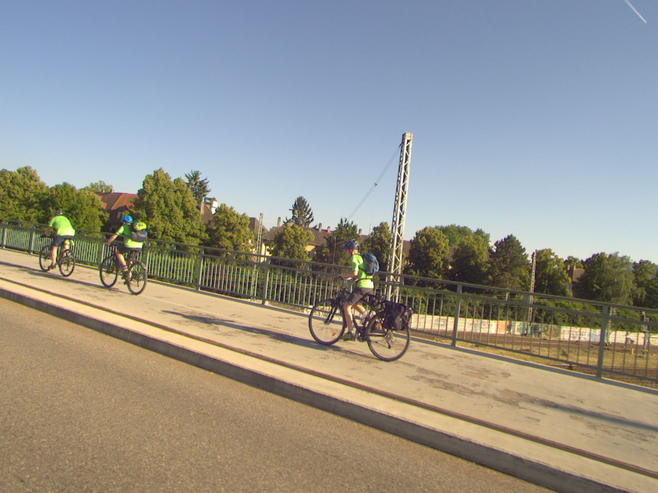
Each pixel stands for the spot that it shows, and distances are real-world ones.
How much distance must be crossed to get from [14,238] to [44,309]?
44.1 ft

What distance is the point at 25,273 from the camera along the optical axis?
438 inches

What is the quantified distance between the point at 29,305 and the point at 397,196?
52.0 ft

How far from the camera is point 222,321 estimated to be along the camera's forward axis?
7.88 metres

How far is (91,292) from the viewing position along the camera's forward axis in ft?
30.5

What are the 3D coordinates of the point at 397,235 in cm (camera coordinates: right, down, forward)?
(320, -47, 2035)

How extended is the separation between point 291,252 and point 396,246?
58.7 m

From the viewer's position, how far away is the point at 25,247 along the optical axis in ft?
57.7

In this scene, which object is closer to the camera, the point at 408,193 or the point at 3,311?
the point at 3,311

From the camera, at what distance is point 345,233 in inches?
2696

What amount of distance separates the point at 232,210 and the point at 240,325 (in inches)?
2819

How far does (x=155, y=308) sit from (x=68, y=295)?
71.2 inches

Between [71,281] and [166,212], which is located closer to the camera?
[71,281]

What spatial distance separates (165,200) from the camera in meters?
70.0

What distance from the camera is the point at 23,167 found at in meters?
71.7

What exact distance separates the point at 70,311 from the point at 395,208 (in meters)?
15.6

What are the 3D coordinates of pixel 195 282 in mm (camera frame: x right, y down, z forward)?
(-3773, 976, 12330)

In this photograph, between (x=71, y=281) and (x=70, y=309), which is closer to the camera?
(x=70, y=309)

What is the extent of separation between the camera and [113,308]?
7699 mm

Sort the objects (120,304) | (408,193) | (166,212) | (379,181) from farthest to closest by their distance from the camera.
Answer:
(166,212)
(379,181)
(408,193)
(120,304)

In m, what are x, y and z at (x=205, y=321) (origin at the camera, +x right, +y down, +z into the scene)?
(-2.18, 1.28, 7.70)

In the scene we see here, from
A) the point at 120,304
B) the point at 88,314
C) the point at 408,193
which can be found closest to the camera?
the point at 88,314

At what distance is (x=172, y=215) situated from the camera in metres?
69.4
